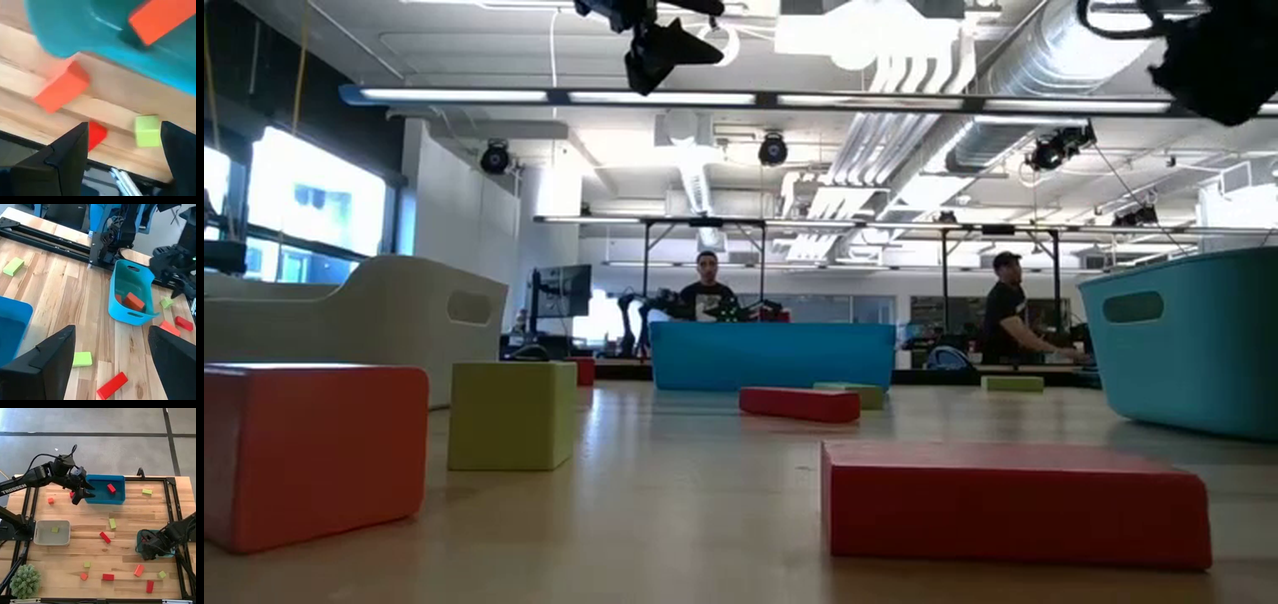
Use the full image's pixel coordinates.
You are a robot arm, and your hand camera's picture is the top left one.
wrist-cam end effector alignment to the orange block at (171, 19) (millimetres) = right 38, up 65
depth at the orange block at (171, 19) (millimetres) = 137
